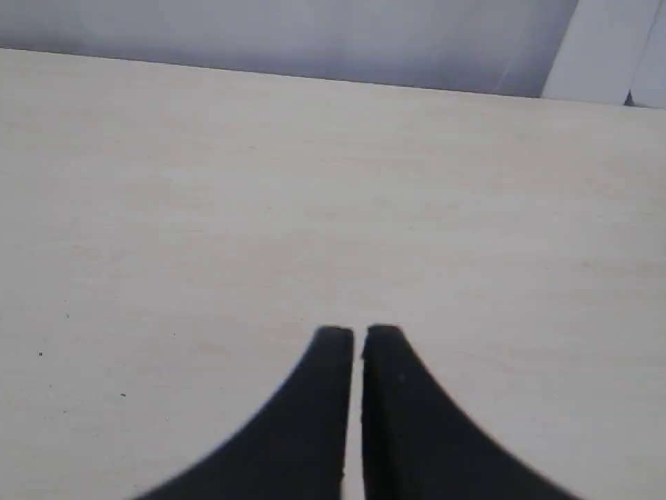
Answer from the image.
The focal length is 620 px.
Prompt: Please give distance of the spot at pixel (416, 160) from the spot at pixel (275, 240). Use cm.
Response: 18.1 centimetres

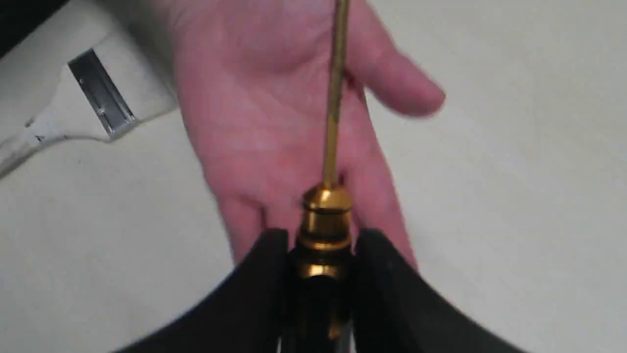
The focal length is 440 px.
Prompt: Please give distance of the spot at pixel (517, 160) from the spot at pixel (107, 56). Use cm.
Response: 39.2 centimetres

